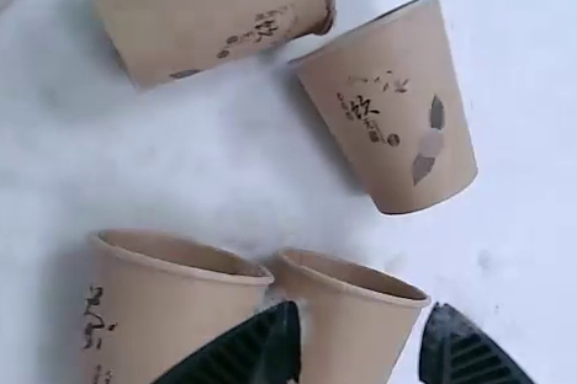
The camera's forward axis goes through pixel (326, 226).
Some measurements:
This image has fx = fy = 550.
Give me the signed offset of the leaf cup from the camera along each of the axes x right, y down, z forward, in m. (0.028, -0.050, 0.224)
